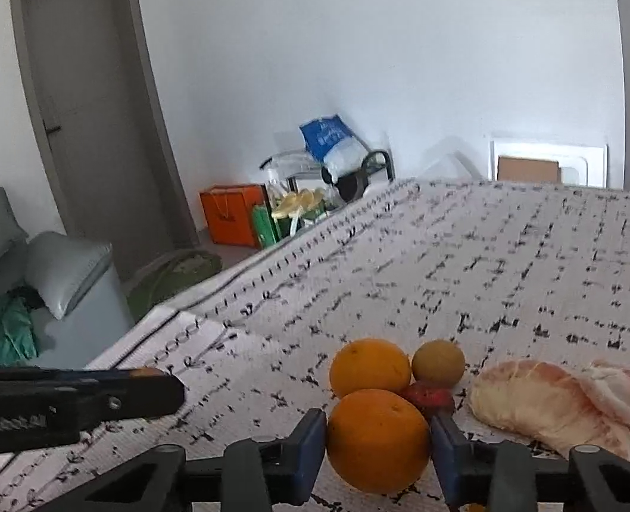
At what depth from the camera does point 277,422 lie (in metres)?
0.22

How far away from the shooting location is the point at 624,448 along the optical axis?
13.3 cm

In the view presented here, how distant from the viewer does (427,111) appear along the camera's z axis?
1.74 meters

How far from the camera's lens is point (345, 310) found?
297mm

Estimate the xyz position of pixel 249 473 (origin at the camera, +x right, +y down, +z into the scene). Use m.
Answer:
(-0.014, 0.041, 0.077)

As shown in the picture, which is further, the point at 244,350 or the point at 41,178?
the point at 41,178

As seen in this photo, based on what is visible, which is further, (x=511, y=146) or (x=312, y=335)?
(x=511, y=146)

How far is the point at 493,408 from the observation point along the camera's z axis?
0.18 meters

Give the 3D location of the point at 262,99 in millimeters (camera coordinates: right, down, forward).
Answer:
(-289, -823, 2228)

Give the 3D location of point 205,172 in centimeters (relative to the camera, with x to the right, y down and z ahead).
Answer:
(-68.5, -52.7, 268.9)

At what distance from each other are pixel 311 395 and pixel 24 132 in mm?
2436

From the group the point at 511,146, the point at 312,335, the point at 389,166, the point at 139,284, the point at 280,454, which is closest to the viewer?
the point at 280,454

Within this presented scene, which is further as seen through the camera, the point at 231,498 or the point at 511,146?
the point at 511,146

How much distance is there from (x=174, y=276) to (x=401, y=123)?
1.45m

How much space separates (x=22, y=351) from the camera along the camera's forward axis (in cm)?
131.4

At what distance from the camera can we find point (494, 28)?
1.42 m

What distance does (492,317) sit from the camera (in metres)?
0.25

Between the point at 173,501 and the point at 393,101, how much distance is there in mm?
1923

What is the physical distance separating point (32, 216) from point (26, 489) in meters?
2.31

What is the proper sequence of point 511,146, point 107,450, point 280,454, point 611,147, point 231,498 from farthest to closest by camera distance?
point 511,146
point 611,147
point 107,450
point 280,454
point 231,498

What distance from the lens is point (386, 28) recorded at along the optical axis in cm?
168.0

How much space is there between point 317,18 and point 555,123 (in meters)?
1.13

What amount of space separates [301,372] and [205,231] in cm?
263.9
